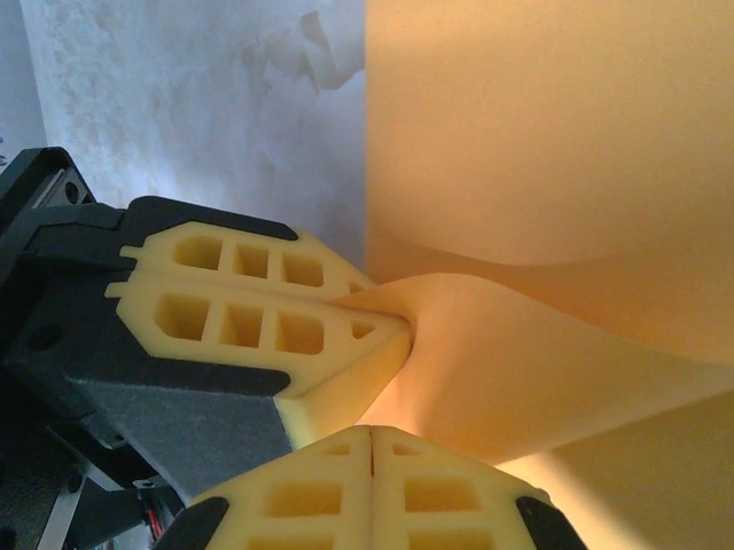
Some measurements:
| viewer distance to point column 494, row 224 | 9.1cm |
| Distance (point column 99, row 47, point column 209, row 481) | 28.5cm |
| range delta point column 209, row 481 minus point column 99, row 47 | -17.1cm |
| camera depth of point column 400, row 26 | 9.9cm |
